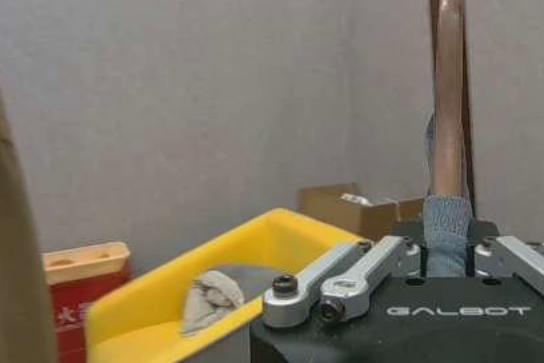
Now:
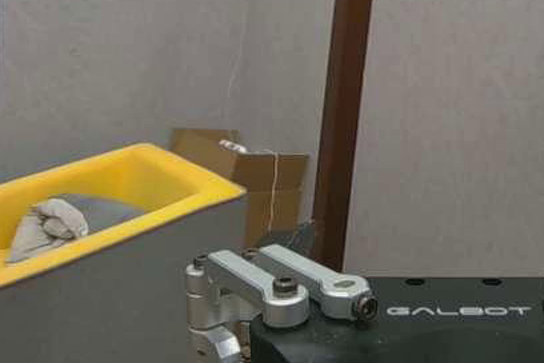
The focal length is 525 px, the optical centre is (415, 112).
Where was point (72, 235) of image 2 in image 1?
[231, 303]
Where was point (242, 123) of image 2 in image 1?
[358, 175]
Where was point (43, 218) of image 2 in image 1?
[204, 289]
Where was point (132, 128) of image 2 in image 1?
[264, 195]
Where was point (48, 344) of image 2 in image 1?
out of view
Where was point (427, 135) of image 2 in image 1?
[540, 164]
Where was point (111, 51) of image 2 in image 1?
[237, 129]
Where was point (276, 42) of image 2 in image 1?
[378, 93]
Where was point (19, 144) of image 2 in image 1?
[175, 224]
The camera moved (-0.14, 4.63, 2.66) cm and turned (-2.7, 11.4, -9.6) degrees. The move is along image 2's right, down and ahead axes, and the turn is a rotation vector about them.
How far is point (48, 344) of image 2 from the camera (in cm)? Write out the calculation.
In image 1: out of view, so can't triangulate
Estimated depth ~ 118.1 cm
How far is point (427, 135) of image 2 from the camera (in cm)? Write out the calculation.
In image 1: (540, 164)
Lens distortion: small
Corrected for the turn = (540, 164) rotated by (2.7, -11.4, 9.6) degrees = (425, 149)
Disparity in y = 149 - 135 = 14 px
Pixels from centre = 149 - 112 = 37 px
Depth = (focal length * move down - pixels from centre * move ahead) / disparity = (525 * 4.63 - 37 * 2.66) / 14 = (2430.75 - 98.42) / 14 = 2332.33 / 14 = 166.6 cm
